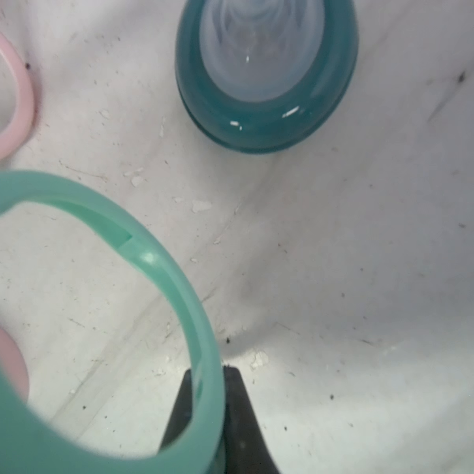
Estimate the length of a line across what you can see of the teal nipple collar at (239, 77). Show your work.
Physical span ≈ 6.5 cm
Edges: (175, 77), (352, 77)
Apparent span = 352 − 175 = 177 px
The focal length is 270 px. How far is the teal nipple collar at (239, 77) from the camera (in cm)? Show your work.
Distance from the camera = focal length × physical span ÷ apparent span = 270 × 6.5 ÷ 177 = 9.9 cm
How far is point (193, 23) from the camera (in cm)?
9.8
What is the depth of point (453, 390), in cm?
10.4
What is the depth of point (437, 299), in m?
0.103
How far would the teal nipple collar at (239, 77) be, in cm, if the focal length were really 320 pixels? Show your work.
Distance from the camera = focal length × physical span ÷ apparent span = 320 × 6.5 ÷ 177 = 11.8 cm
